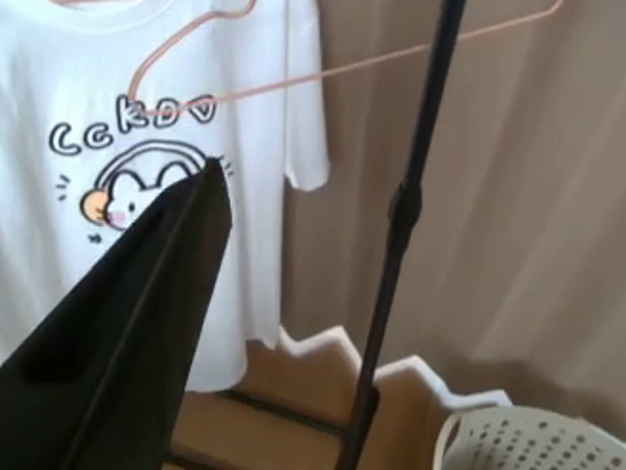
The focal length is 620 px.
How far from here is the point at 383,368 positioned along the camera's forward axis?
1410 mm

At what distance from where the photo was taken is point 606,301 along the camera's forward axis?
3.285 ft

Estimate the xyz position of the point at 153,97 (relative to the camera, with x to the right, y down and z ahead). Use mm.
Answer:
(-163, -144, 670)

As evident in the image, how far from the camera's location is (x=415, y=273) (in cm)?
112.5

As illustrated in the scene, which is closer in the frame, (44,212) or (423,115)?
(423,115)

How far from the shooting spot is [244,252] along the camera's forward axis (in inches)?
34.99

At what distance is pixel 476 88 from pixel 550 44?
0.403ft

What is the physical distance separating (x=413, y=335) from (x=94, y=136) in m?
0.809

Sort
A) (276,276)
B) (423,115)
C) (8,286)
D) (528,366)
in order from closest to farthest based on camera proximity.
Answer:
(423,115), (8,286), (276,276), (528,366)

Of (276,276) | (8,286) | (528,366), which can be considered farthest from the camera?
(528,366)

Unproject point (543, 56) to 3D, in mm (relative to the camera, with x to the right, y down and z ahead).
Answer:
(289, -227, 738)

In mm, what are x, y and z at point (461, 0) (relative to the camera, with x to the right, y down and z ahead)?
(116, -185, 468)

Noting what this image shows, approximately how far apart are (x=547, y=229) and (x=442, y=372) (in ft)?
1.727

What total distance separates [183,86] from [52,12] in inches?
5.68

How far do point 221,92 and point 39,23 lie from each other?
0.190 meters

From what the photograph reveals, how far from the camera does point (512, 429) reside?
3.479ft

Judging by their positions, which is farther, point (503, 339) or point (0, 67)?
point (503, 339)

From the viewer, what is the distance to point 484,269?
3.472ft

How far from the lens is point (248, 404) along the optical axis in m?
1.363

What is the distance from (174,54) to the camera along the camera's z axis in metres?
0.647

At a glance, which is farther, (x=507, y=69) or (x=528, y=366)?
(x=528, y=366)

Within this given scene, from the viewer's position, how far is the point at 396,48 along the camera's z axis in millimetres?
833

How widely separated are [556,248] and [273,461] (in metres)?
0.723
